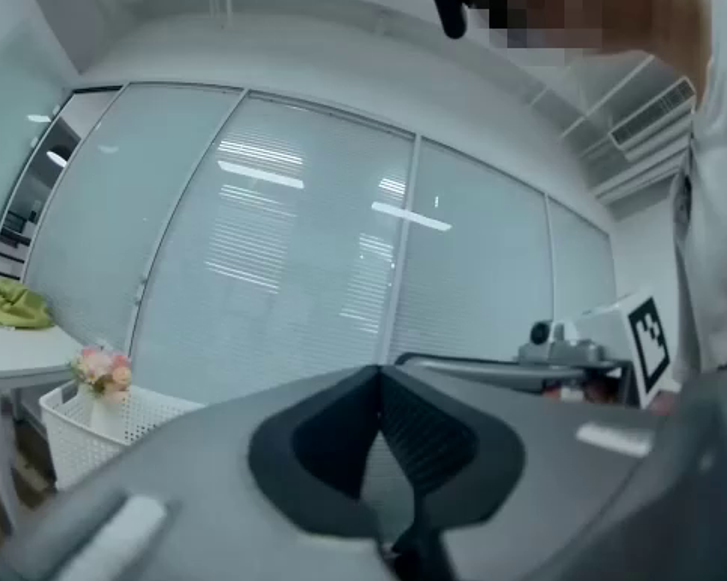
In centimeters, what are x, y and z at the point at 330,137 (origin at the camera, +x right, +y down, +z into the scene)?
(-19.4, -86.7, 110.4)

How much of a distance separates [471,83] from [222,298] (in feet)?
8.148

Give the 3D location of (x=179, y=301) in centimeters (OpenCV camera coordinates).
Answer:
(-83.2, 7.5, 87.5)

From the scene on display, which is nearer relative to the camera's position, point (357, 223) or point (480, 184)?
point (357, 223)

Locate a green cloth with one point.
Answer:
(18,306)

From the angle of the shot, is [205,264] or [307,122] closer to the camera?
[205,264]

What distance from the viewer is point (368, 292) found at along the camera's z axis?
1.053m

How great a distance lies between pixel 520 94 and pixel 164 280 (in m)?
3.080

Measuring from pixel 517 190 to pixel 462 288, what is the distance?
35.01 inches

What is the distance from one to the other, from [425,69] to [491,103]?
25.33 inches

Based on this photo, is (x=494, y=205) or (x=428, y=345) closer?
(x=428, y=345)

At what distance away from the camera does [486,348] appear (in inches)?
44.21

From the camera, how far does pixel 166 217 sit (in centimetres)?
87.4

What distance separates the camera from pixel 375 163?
1137 mm

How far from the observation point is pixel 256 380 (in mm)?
920

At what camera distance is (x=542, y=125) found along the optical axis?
1.491 meters

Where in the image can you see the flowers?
(103,368)

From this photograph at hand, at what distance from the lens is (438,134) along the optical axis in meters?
1.215

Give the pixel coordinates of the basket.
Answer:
(85, 431)

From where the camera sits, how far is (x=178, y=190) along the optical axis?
89.7 cm
